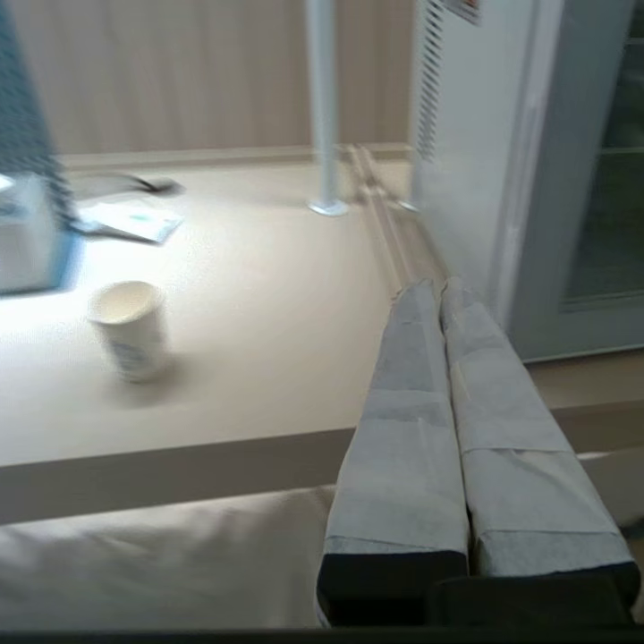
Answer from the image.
(1) Estimate the actual length of the cup. Use cm. Digits only.
Solution: 10.6
(2) Estimate the camera's range to the cup. Use cm. Digits only.
Solution: 59.5
